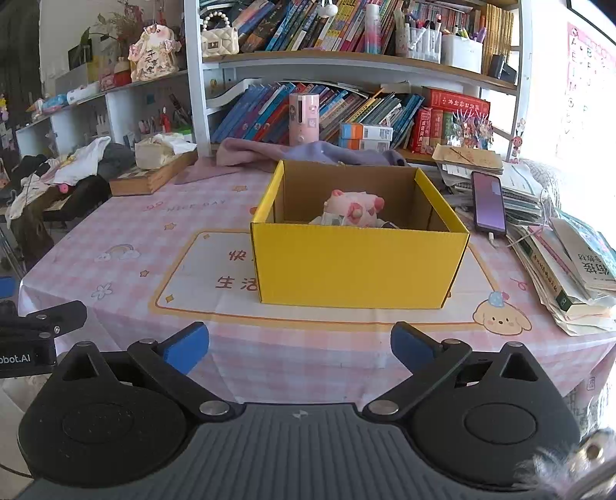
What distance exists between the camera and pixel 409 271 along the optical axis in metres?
0.32

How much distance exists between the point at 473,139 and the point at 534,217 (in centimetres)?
30.5

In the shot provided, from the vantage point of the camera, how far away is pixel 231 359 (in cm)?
34.4

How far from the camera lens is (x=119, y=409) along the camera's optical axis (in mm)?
49

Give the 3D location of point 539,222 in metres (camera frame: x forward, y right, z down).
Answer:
(0.541, 0.614, -0.088)

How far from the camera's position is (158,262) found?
17.32 inches

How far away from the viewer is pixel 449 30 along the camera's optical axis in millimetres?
505

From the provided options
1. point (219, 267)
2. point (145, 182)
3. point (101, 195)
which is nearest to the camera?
point (219, 267)

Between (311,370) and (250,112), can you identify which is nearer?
(311,370)

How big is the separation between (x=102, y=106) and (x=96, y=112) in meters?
0.06

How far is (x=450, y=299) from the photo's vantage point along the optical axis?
0.37 meters

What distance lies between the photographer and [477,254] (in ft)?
1.47

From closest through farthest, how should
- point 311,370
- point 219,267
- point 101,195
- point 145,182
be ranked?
point 311,370 → point 219,267 → point 145,182 → point 101,195

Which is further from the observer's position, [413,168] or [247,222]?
[247,222]

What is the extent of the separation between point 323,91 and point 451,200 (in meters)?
0.48

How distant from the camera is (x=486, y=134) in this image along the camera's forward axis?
69.4cm

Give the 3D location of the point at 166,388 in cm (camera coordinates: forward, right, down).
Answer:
(6.1, -3.3, 3.3)

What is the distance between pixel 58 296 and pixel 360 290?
490 mm

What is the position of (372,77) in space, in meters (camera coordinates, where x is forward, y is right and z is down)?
(0.802, 0.244, -0.598)

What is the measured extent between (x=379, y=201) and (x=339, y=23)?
594 mm

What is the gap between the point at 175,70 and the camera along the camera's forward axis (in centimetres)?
68.4

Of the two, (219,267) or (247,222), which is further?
(247,222)

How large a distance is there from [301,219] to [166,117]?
623mm
